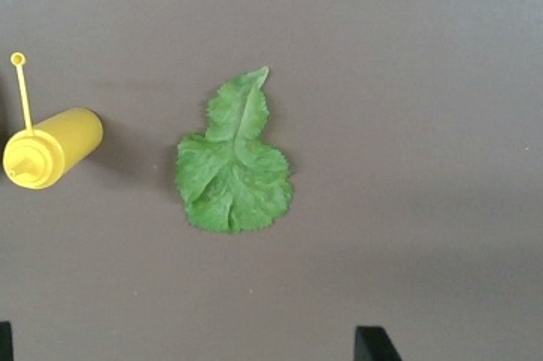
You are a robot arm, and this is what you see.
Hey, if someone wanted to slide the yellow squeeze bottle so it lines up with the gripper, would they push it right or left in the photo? right
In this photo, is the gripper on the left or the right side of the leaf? left
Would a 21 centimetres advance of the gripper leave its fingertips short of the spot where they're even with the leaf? yes
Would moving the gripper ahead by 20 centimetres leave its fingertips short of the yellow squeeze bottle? yes
